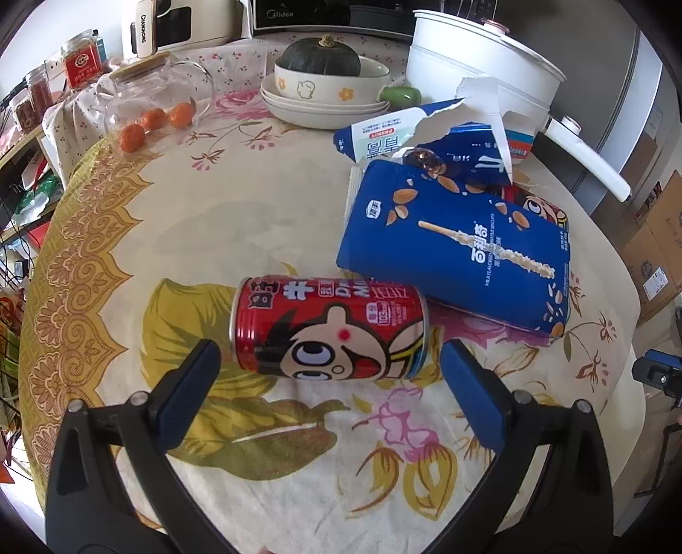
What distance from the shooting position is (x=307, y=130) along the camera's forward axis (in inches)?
11.35

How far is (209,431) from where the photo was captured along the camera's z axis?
4.41 inches

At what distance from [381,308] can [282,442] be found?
0.088 meters

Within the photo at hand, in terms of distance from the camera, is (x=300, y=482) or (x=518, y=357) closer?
(x=300, y=482)

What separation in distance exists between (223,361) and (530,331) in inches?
7.94

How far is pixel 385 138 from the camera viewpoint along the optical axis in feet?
0.568

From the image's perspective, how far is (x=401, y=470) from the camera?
4.23 inches

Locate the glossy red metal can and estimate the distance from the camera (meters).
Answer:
[328,329], 0.103 meters

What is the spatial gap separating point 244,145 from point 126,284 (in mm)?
194

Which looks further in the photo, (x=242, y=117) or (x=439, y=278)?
(x=242, y=117)

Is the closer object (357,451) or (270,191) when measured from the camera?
(357,451)

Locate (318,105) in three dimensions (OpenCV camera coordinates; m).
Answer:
(-0.012, -0.178, 0.247)

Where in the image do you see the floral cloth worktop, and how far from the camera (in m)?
(255, 212), 0.204 m

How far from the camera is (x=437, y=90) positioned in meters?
0.244

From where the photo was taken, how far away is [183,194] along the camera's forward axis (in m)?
0.213

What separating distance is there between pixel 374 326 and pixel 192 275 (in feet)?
0.432

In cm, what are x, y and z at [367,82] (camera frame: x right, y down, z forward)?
(4.2, -20.8, 23.7)

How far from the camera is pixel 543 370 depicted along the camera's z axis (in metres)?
0.137

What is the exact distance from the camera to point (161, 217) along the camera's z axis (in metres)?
0.196
